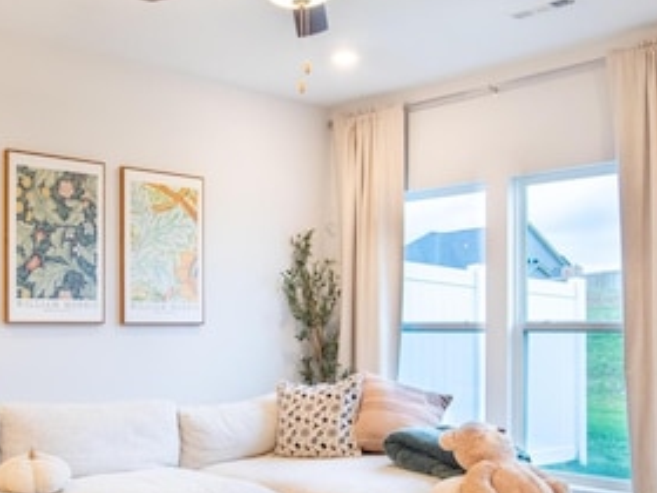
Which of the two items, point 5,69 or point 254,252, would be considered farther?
point 254,252

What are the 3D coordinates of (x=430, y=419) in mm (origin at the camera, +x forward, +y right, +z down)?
(4746, 556, 973)

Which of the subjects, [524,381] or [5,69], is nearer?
[5,69]

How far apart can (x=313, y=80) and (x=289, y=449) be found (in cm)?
229

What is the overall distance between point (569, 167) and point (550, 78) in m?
0.53

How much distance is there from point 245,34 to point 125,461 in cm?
228

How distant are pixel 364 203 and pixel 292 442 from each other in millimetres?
1787

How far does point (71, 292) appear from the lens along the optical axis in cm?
438

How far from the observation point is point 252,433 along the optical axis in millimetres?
4712

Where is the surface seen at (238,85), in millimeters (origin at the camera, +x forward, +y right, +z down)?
(5397, -591, -1004)

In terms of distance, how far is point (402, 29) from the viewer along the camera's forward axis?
450 centimetres

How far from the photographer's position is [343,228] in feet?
19.1

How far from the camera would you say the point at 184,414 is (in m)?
4.49

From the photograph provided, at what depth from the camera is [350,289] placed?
226 inches

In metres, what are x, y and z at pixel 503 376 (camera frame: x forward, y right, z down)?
(5.09, 1.01, 0.78)

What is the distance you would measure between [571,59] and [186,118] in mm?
2183

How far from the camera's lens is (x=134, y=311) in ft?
15.4

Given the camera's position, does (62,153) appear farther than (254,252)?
No

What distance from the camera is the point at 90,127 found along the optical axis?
15.0ft

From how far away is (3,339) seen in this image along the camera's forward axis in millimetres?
4081

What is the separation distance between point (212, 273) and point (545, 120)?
211cm
